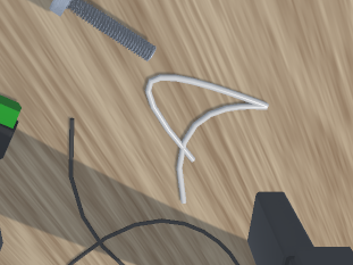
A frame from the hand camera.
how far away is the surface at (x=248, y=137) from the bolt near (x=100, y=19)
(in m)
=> 0.125 metres
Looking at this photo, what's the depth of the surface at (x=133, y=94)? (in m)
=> 0.265 metres
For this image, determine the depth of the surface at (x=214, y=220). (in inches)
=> 12.7 inches
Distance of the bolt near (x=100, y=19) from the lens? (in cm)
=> 22.8 centimetres
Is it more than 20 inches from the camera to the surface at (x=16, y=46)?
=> Nope
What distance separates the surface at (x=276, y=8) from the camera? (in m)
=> 0.253 metres
